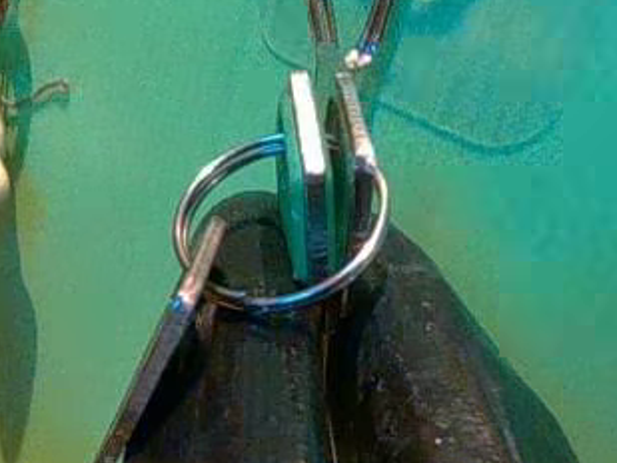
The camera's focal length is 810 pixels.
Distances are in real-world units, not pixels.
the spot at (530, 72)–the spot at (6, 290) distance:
142 millimetres
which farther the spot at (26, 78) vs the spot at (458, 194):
the spot at (26, 78)
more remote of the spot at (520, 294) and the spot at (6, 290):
the spot at (6, 290)
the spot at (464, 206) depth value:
115 millimetres
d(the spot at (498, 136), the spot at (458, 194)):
10 millimetres
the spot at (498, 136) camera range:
111 millimetres
